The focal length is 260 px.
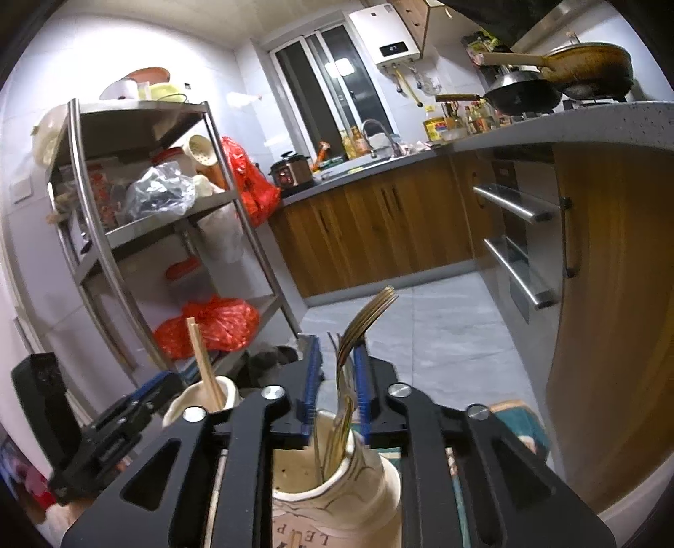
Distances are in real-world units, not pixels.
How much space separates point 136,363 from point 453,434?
3.208 feet

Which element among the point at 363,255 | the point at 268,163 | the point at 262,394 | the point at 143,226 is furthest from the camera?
the point at 268,163

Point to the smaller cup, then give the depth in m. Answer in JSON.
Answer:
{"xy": [337, 484], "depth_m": 0.120}

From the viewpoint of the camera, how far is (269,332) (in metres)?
1.440

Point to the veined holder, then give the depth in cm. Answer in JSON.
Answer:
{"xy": [197, 400], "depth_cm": 19.5}

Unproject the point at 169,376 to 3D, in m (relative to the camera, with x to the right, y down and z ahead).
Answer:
(-0.141, 0.082, 0.174)

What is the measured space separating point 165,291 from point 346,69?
2.126 metres

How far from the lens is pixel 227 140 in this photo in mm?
1255

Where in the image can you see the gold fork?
[358, 332]

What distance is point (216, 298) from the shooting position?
78.6 centimetres

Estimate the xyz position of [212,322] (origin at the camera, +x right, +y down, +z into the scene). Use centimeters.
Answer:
(-36.9, 13.0, 69.6)

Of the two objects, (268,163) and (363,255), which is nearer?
(363,255)

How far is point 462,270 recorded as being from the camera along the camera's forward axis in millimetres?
1499

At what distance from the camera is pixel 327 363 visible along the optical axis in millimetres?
1243

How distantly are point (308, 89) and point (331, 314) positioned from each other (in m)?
1.889

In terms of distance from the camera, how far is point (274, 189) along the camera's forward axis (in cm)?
143.4

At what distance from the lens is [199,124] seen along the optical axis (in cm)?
110.7

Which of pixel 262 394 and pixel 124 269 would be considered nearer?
pixel 262 394

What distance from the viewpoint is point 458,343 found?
1.029 meters

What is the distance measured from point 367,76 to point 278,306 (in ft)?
6.481
